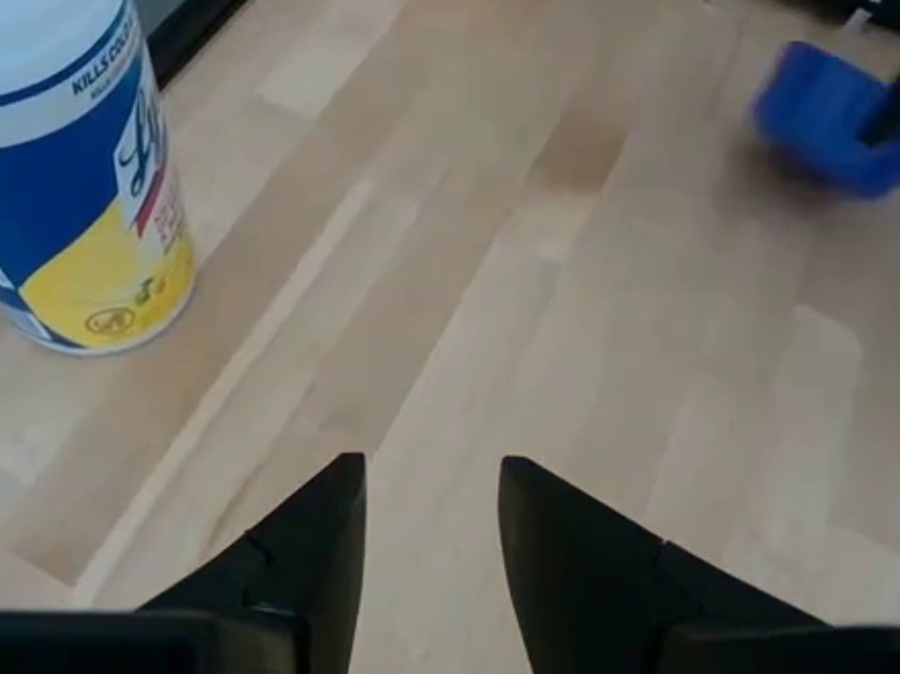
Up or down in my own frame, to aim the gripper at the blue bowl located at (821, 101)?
In the gripper frame, the vertical direction toward the blue bowl located at (821, 101) is up.

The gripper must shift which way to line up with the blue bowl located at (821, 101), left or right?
Relative to my fingers, the blue bowl located at (821, 101) is on my right.

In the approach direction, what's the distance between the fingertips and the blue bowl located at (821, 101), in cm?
In the pointing direction, the distance still to close between the jaws and the blue bowl located at (821, 101) is 32.3 cm.

